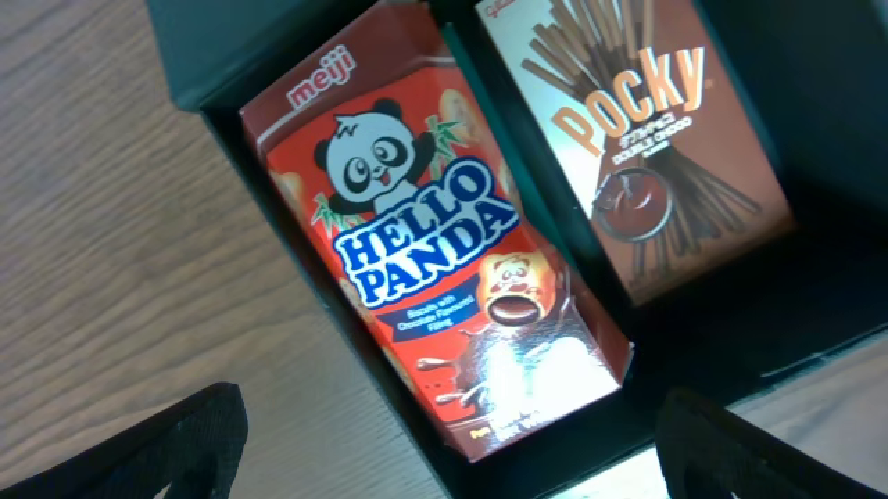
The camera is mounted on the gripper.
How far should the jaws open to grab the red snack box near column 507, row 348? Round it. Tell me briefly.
About 6 cm, judging by the image.
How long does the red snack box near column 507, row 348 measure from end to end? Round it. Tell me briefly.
About 14 cm, I think.
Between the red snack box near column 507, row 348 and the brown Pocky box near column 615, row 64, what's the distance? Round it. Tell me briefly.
Straight line: 13 cm.
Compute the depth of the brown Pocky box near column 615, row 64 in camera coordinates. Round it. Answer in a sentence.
It's 18 cm away.
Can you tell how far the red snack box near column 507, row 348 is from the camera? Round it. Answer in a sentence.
The camera is 14 cm from the red snack box near column 507, row 348.
